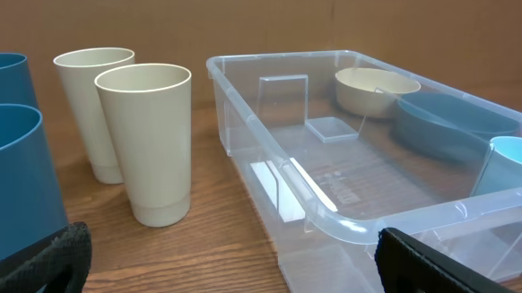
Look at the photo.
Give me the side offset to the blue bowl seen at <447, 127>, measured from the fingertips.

Estimate: 0.268 m to the right.

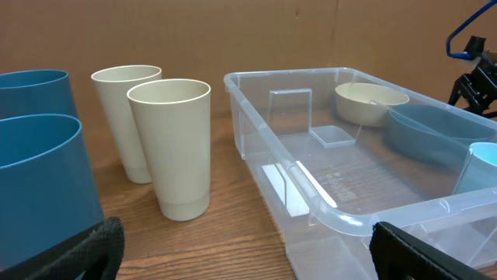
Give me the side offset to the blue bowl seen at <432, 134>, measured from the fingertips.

Estimate: 0.267 m to the right.

